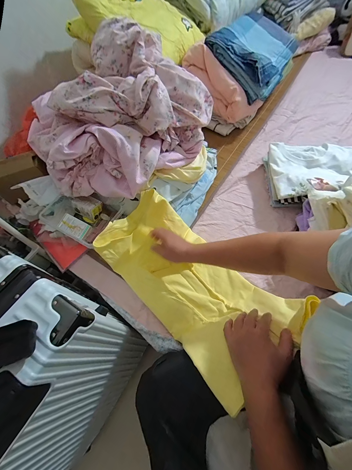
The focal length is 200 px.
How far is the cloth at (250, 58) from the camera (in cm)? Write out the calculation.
Edges: (212, 32), (263, 101)
Physical size ~ 32.9 cm
Size in the image = sqrt((263 - 212)**2 + (101 - 32)**2) = 86 px
Distance from the camera = focal length * physical size / size in the image = 200 * 32.9 / 86 = 76.5 cm
